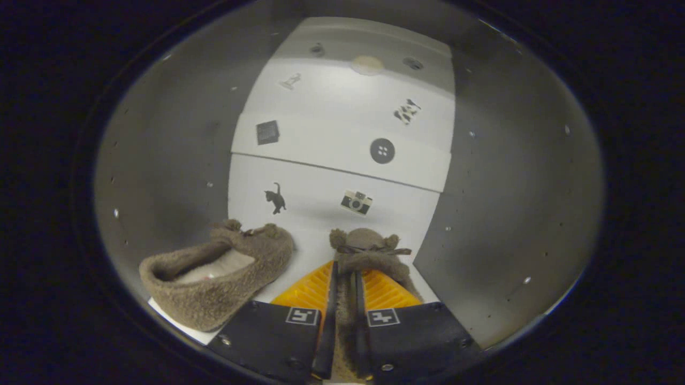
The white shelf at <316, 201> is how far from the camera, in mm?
257 mm
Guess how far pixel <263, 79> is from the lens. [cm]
19.9 cm
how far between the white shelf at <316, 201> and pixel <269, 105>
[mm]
190 mm
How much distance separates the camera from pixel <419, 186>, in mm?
256 mm
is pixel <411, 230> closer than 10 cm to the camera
no
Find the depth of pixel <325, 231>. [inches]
10.6 in
